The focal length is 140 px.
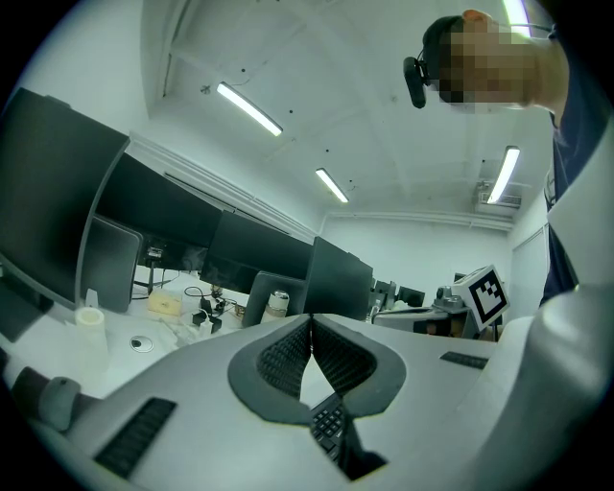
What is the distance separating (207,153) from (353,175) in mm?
3275

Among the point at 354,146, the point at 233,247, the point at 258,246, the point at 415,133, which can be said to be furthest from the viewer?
the point at 354,146

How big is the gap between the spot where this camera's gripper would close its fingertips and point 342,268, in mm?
477

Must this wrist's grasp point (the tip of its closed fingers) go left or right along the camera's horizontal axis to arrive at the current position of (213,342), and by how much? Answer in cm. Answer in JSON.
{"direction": "left", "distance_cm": 5.8}

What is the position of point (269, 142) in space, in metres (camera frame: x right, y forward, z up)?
(-0.868, 2.809, 2.290)

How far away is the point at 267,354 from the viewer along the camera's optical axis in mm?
61

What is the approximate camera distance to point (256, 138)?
2723 millimetres

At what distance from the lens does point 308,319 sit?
98 mm

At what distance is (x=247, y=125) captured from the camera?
238.1 cm

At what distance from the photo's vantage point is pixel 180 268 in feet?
1.855

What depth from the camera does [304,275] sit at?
86.6cm

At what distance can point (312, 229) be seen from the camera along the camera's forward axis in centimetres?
452.8

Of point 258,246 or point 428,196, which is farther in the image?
point 428,196

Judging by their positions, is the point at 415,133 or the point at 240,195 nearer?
the point at 415,133

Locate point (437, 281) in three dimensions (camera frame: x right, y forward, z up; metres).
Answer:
(2.849, 2.495, -0.821)

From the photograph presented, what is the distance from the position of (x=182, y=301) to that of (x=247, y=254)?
37.8 cm

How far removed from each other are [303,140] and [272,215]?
1.911 metres

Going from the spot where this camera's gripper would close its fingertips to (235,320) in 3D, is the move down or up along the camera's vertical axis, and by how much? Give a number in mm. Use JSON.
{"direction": "down", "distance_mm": 286}

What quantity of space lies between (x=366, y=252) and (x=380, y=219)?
1049mm

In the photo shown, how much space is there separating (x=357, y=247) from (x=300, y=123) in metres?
3.298

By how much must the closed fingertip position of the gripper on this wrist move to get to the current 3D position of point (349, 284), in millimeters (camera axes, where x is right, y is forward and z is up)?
(174, 493, -122)

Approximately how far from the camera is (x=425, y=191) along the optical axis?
9.026 feet

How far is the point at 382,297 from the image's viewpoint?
57.33 inches

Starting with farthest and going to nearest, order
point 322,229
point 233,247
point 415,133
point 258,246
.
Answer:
point 322,229 > point 415,133 > point 258,246 > point 233,247

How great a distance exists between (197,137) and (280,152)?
71.45 inches

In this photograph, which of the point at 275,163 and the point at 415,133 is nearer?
the point at 415,133

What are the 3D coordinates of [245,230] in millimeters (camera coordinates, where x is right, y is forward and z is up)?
(-314, 692, 68)
